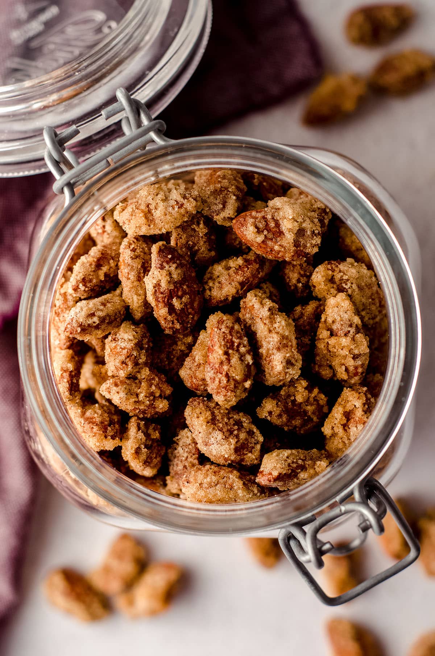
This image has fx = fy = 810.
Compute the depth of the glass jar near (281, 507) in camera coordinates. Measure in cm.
Around 19.9 cm.
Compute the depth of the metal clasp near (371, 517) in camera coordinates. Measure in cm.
Around 19.3 cm.
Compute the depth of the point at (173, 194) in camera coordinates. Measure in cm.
Around 20.2 cm.
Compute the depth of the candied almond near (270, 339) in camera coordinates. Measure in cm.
Around 19.2 cm.
